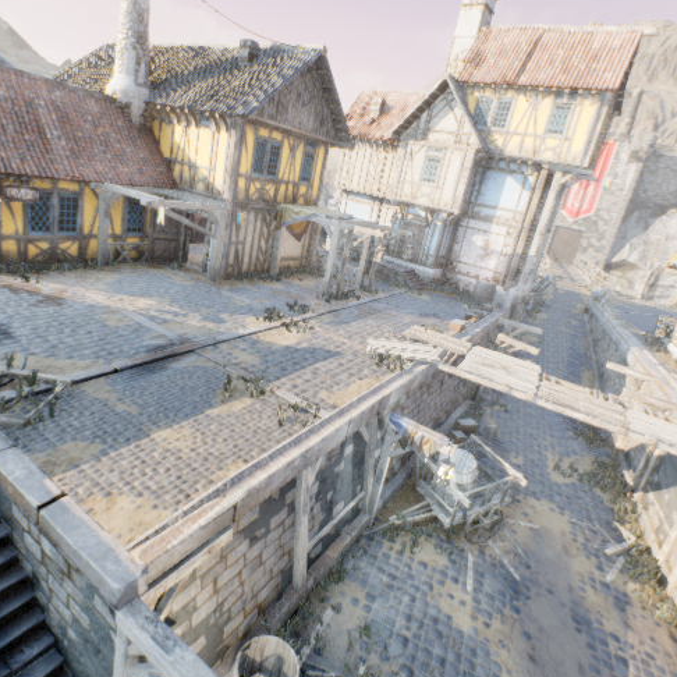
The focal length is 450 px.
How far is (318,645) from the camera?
8.13 metres

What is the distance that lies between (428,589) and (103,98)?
60.7 feet

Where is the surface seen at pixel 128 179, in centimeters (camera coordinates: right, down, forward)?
(-741, -565, 1514)

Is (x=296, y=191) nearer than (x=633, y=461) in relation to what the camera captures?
No

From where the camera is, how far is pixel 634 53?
770 inches

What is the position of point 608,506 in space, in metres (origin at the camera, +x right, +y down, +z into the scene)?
(8.17, 5.06, 14.22)

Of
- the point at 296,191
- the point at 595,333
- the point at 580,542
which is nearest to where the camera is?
the point at 580,542

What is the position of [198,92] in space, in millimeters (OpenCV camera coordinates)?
(-5129, -8998, 15592)

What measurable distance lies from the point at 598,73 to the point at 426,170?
7900 millimetres

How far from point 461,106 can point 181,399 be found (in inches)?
741

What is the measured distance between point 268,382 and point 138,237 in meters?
10.3

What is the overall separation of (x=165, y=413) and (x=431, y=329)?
1029 cm

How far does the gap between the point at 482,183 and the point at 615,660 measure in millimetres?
18992

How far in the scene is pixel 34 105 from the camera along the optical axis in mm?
13287

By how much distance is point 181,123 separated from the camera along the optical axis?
16.1 metres

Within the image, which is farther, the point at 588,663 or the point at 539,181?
the point at 539,181

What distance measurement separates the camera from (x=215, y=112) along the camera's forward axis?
1451cm

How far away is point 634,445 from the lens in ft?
52.7

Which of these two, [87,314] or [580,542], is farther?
[580,542]

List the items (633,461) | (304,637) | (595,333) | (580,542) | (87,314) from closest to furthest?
(304,637) → (87,314) → (580,542) → (633,461) → (595,333)

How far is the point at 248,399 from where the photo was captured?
30.0 feet

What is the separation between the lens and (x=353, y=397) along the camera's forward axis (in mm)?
10105

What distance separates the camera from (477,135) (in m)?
20.1
